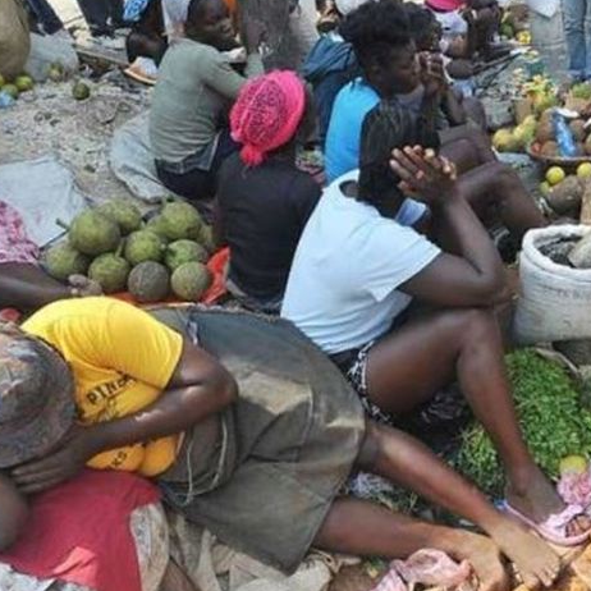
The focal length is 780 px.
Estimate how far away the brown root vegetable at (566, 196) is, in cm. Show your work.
Edges: (568, 176), (568, 216)
True size ≈ 19.7 cm
Apparent size = 216 - 176 = 40 px
Distance from the camera = focal length * true size / apparent size = 780 * 19.7 / 40 = 384.1 cm
